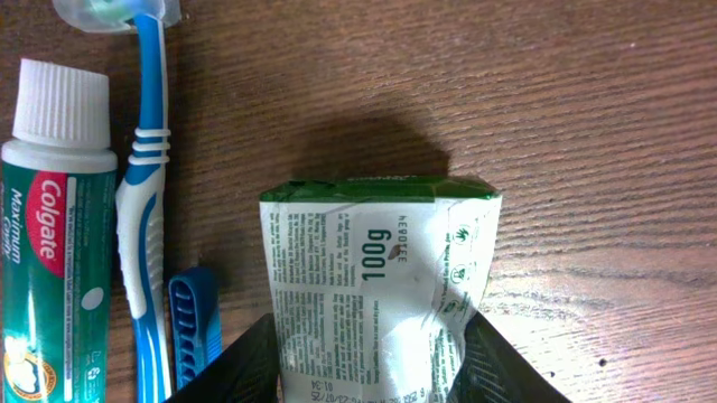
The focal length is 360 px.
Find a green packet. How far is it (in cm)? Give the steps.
Pixel: (370, 292)
Endpoints: (270, 289), (485, 289)
Size in pixels = 485 − 270 = 215 px
True size ≈ 4.7 cm
Distance = focal length × true size / size in pixels = 360 × 4.7 / 215 = 7.9 cm
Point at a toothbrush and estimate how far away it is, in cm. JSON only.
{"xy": [142, 202], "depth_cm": 9.3}
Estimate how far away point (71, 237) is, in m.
0.086
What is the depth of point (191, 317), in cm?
10.2
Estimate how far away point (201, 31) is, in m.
0.097
